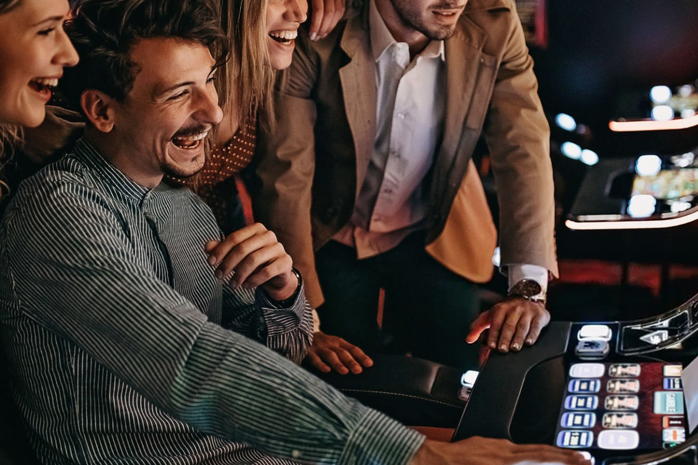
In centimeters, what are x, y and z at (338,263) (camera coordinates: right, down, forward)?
(-2, 6, 188)

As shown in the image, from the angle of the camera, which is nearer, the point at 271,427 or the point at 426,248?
the point at 271,427

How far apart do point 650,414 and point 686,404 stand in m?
0.04

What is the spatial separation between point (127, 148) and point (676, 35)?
2012 mm

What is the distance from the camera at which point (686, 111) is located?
2676mm

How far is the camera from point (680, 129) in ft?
8.36

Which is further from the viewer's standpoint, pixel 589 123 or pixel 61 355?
pixel 589 123

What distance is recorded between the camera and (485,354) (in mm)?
1492

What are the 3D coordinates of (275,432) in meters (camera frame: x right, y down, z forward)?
(-0.07, 0.21, 1.09)

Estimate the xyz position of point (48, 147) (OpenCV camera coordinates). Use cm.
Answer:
(-37, -11, 130)

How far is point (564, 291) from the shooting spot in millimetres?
2694

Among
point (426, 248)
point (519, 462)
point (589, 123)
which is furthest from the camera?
point (589, 123)

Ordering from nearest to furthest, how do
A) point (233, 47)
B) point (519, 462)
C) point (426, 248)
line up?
1. point (519, 462)
2. point (233, 47)
3. point (426, 248)

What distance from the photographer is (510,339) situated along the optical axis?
4.74ft

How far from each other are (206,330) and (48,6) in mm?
374

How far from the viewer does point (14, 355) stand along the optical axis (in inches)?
48.4

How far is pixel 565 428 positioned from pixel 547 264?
0.51 metres

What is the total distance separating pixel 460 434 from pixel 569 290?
154 centimetres

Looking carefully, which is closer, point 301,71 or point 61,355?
point 61,355

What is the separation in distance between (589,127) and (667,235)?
69cm

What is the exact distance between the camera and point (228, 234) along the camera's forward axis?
1503 millimetres

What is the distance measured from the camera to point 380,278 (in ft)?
6.24

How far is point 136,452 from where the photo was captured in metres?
1.27
